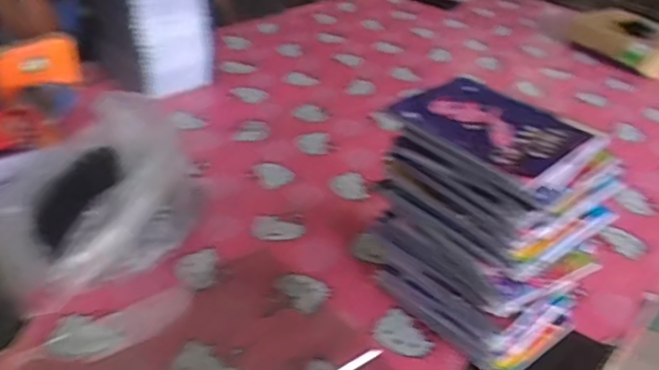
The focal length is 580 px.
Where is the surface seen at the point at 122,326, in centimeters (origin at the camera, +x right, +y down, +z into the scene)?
(-27.6, 18.9, 78.4)

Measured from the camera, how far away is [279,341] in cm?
76.7

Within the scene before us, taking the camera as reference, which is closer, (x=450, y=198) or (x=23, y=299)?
(x=450, y=198)

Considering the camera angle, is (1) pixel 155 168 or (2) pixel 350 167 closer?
(1) pixel 155 168

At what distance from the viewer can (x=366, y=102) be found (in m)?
1.395

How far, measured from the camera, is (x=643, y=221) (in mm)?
1065

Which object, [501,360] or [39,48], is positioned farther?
[39,48]

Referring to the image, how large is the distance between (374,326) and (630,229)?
1.796 feet

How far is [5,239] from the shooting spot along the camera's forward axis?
0.747 metres

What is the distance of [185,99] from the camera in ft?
4.352

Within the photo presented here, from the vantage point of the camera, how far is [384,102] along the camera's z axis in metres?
1.390

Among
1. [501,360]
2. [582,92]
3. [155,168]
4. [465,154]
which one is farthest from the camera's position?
[582,92]

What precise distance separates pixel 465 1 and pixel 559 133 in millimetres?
1548

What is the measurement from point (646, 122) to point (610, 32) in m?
0.591

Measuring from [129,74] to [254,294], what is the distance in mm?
763

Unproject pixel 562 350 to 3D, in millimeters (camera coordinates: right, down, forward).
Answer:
(307, 218, 757)

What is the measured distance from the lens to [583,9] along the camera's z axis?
2116 millimetres

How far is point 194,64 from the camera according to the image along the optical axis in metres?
1.256

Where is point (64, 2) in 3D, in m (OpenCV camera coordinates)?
(-0.660, -0.455, 1.484)

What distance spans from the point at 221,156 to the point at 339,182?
0.729 ft

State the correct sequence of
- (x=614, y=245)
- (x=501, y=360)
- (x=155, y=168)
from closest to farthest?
(x=501, y=360), (x=155, y=168), (x=614, y=245)

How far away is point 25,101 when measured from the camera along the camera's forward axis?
1186 millimetres

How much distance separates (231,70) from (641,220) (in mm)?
957
